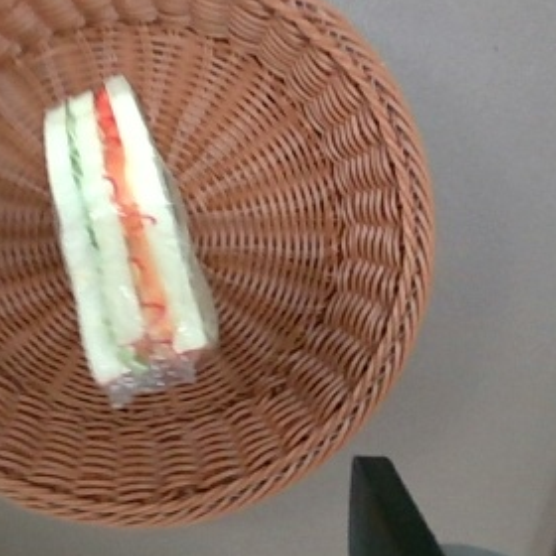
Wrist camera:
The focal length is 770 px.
1. Does the sandwich need a bigger clear spot on the shelf than the basket at pixel (330, 332) before the robot sets it down? Format: JSON
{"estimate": "no"}
2. Which half of the picture (left or right) would you mask so that the sandwich disappears? Format: JSON
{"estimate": "left"}
3. I want a half-size crop that excludes the sandwich. Which half do I discard, left or right? Format: JSON
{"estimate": "left"}
4. Would the sandwich fit inside a box that only just holds the basket at pixel (330, 332)? Format: JSON
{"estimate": "yes"}
